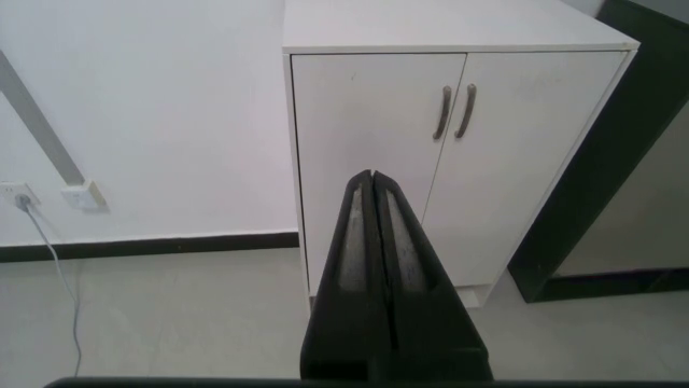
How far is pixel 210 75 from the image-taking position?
0.70 metres

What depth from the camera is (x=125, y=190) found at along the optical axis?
883 millimetres

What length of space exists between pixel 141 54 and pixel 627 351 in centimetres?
133.8

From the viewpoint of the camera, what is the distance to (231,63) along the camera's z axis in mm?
687

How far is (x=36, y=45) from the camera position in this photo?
0.63 meters

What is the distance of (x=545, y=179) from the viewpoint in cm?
63.8

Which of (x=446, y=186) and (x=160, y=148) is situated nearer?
(x=446, y=186)

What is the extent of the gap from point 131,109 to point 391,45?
58.6cm

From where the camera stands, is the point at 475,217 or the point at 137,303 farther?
the point at 137,303

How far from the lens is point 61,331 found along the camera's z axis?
0.90 m

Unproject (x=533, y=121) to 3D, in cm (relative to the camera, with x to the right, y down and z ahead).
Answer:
(29.2, -11.9, 54.0)

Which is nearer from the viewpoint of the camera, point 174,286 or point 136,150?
point 136,150

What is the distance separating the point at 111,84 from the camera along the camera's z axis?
693 millimetres

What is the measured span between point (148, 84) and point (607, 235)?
103.9 cm

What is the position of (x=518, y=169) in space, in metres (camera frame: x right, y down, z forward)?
(0.304, -0.050, 0.611)

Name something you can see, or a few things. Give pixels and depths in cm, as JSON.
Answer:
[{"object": "white cabinet", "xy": [452, 140], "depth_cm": 54.7}]

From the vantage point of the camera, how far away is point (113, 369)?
833mm

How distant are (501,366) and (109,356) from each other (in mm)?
967
